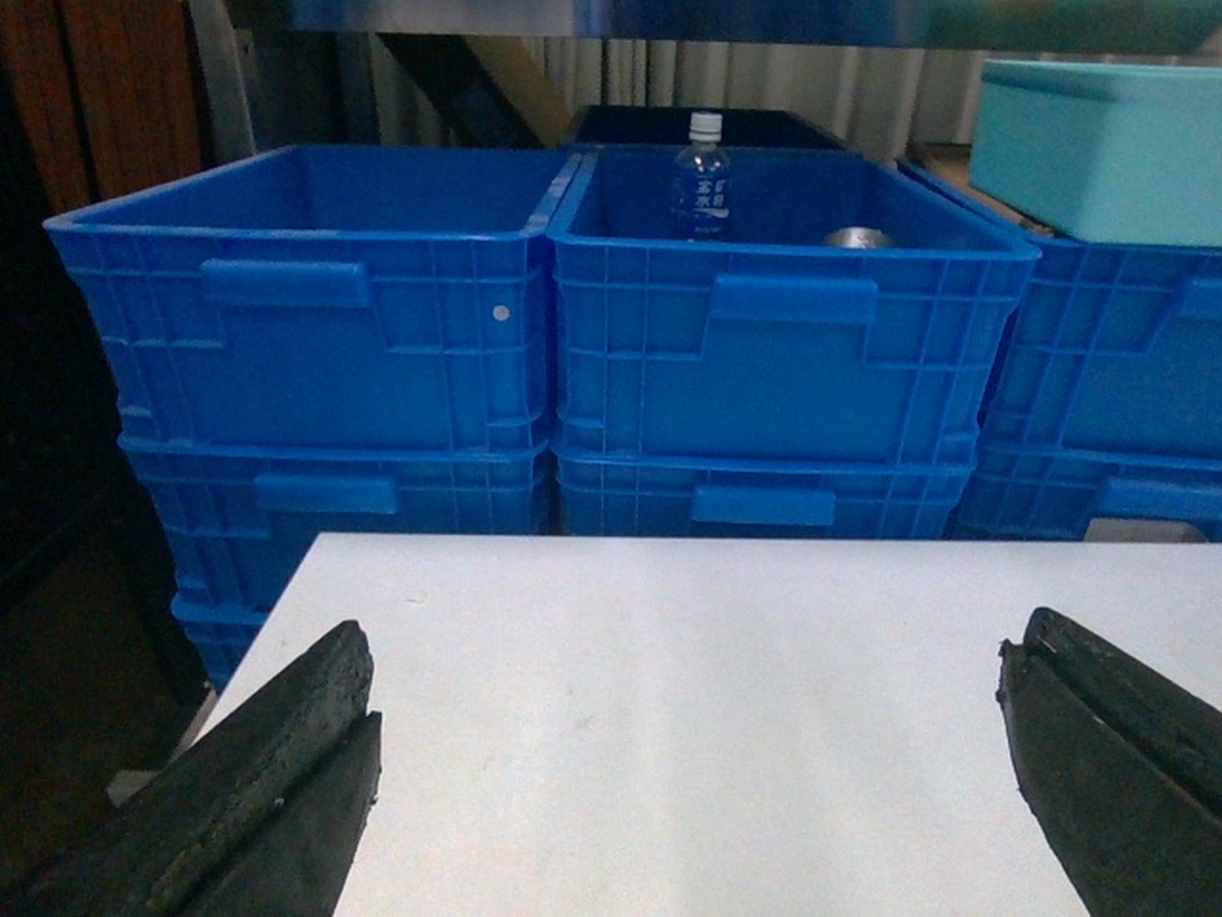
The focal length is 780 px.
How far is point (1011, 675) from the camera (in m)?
0.102
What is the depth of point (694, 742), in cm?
41.1
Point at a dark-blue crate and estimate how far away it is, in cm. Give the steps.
Pixel: (770, 342)
Edges: (557, 297), (1008, 313)
Apparent size = √((1008 − 557)² + (313 − 297)²) = 451 px
Real size ≈ 29.8 cm
Distance from the camera = focal length × real size ÷ apparent size = 780 × 29.8 ÷ 451 = 51.5 cm
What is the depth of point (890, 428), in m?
0.551
